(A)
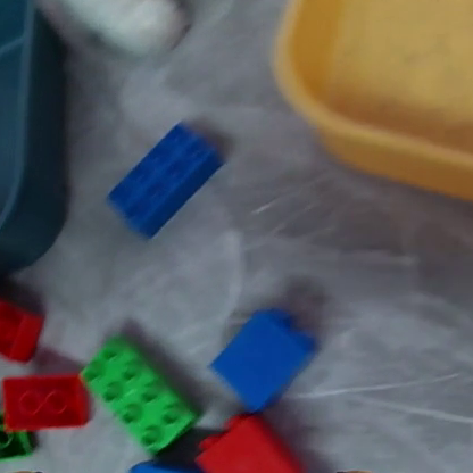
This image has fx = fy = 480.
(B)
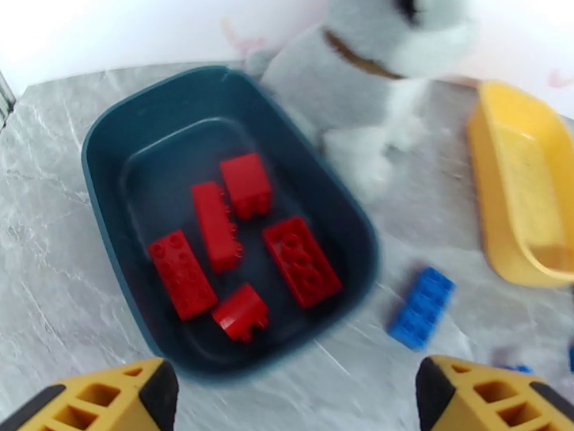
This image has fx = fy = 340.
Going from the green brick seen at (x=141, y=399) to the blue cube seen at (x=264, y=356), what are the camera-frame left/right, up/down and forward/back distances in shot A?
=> Right 6 cm, up 3 cm, back 3 cm.
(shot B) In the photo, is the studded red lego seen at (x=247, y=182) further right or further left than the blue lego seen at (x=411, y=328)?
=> Left.
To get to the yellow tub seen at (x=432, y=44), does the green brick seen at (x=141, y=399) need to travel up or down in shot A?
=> Up.
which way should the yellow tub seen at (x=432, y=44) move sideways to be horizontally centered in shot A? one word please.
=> Left.
